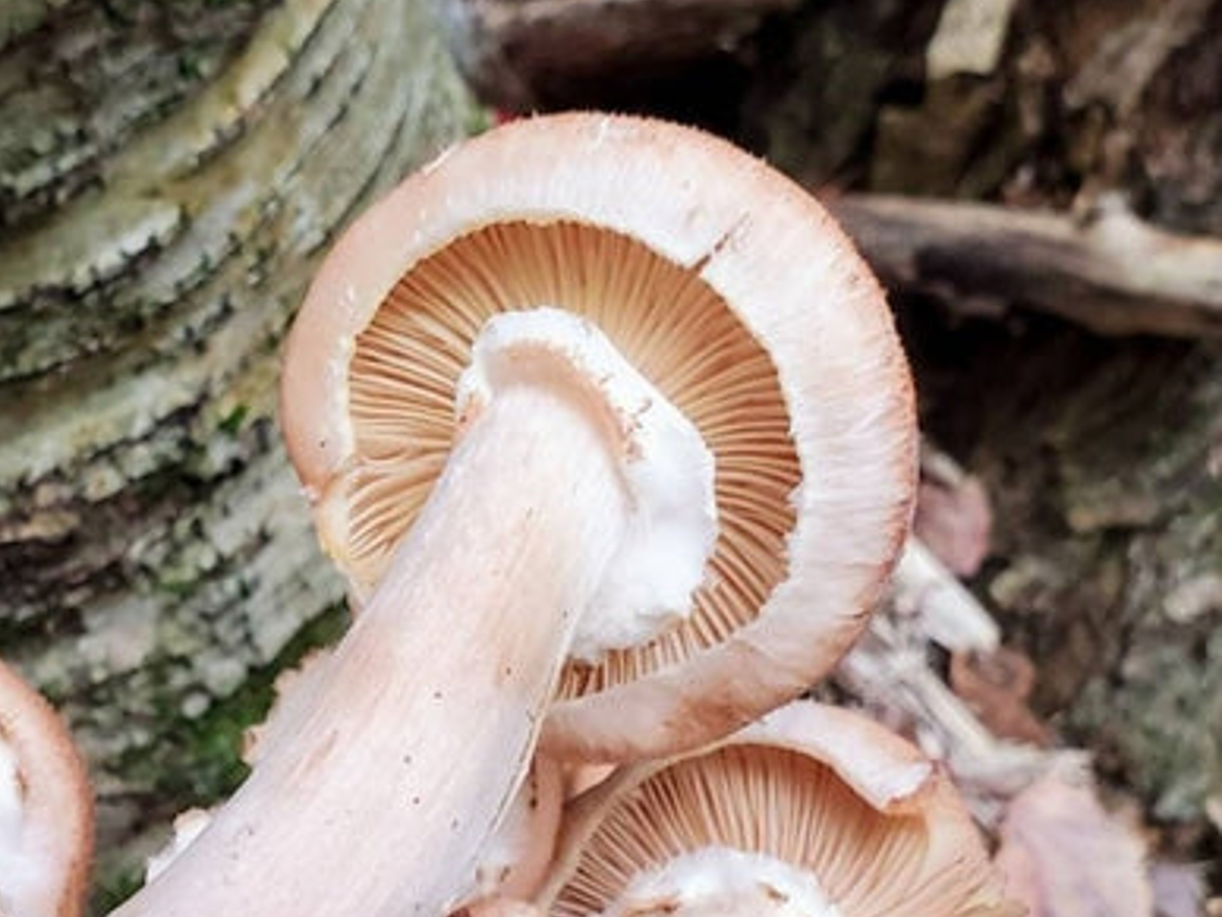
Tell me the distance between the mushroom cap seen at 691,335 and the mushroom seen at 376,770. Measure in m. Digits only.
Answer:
0.052
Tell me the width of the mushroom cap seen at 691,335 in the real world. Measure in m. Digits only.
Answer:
0.061
